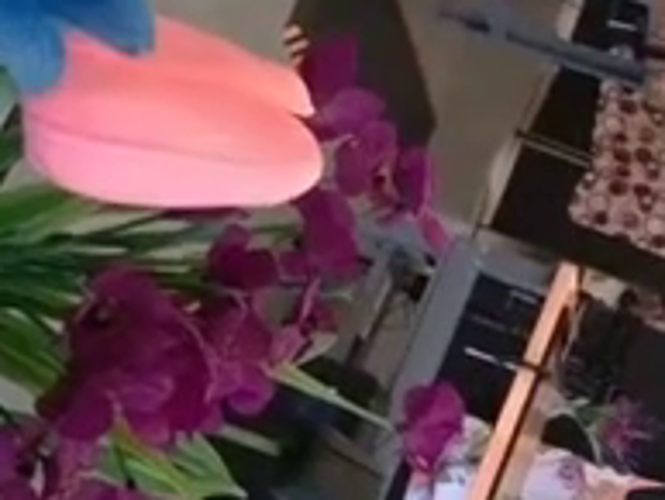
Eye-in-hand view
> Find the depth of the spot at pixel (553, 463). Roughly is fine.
Maybe 343 cm.
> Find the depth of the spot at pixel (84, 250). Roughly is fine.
Maybe 28 cm.
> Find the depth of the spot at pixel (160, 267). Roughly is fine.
Maybe 29 cm.
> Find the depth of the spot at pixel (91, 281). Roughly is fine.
Maybe 28 cm.
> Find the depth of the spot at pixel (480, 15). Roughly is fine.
Maybe 409 cm.
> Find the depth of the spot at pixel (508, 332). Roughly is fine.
Maybe 361 cm.
